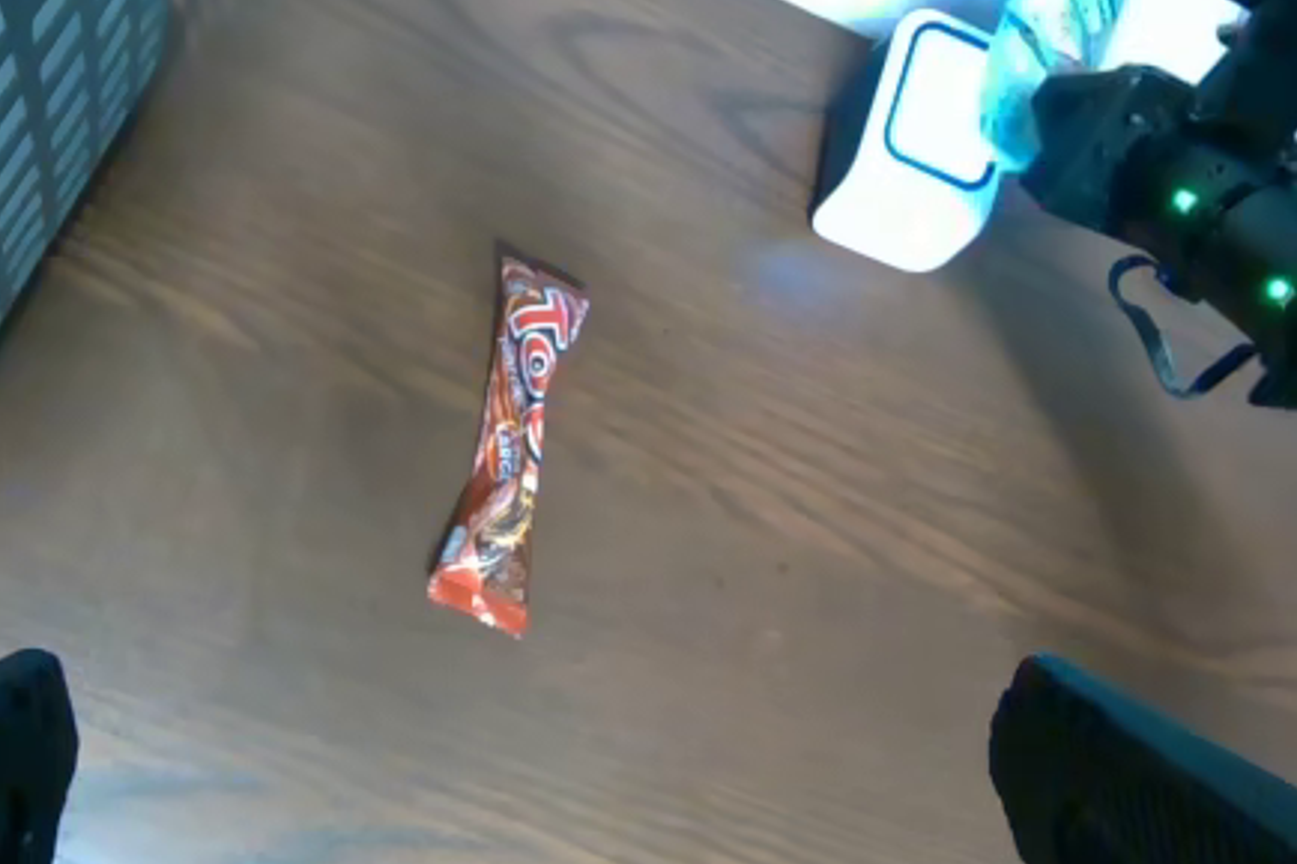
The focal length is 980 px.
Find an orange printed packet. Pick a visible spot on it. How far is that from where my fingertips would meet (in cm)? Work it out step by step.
Where the fingertips would meet: pixel (516, 709), depth ≈ 9.5 cm
Orange printed packet: pixel (476, 584), depth ≈ 45.4 cm
Forward = object depth - fingertip depth = 45.4 - 9.5 = 35.9 cm
Right of the fingertips ≈ -2.2 cm
Down from the fingertips ≈ 6.9 cm
Straight-line distance = sqrt(forward^2 + right^2 + down^2) = sqrt(35.9^2 + (-2.2)^2 + 6.9^2) = 36.6 cm
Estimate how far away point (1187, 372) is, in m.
0.637
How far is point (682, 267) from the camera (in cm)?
55.4
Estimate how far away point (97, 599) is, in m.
0.419
